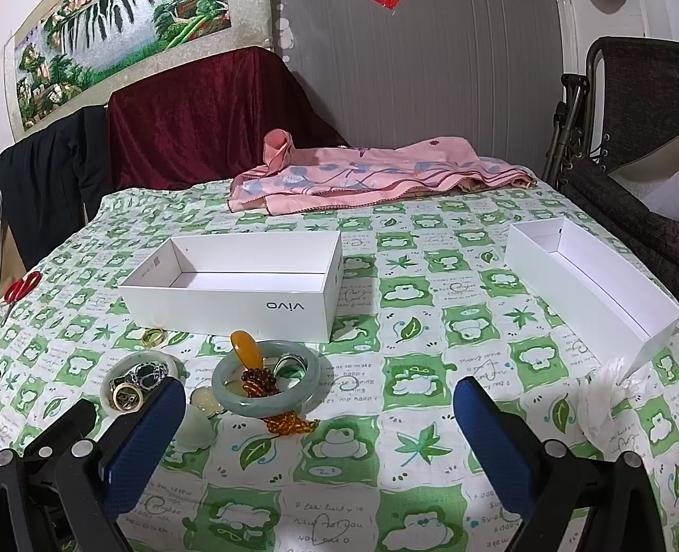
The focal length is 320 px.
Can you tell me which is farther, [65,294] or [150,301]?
[65,294]

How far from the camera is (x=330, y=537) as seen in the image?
114 millimetres

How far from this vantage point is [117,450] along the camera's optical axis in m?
0.057

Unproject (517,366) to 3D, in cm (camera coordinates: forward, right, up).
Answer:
(19.2, 12.3, -6.0)

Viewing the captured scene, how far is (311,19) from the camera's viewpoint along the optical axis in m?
0.618

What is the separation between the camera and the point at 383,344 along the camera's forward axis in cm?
22.3

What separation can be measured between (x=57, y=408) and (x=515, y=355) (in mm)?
355

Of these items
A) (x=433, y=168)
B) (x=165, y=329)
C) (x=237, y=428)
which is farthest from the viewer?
(x=433, y=168)

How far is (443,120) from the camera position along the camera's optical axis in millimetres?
731

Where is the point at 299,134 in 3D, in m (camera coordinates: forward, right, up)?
(0.709, -0.089, 0.335)

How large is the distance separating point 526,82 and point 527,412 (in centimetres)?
85.4

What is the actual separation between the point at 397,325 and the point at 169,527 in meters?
0.204

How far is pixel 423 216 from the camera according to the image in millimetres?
405

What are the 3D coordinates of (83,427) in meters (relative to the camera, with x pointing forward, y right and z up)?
(0.105, -0.122, -0.072)

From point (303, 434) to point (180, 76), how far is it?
2.306 ft

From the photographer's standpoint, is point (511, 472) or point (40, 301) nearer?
point (511, 472)

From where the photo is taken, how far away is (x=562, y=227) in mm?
298

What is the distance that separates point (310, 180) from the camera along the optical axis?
1.716ft

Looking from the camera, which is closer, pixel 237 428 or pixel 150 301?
pixel 237 428

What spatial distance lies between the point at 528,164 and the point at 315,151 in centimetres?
58.6

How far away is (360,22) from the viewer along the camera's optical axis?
616mm

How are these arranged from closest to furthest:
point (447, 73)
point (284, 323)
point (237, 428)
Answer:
point (237, 428)
point (284, 323)
point (447, 73)

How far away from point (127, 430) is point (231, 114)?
2.105ft
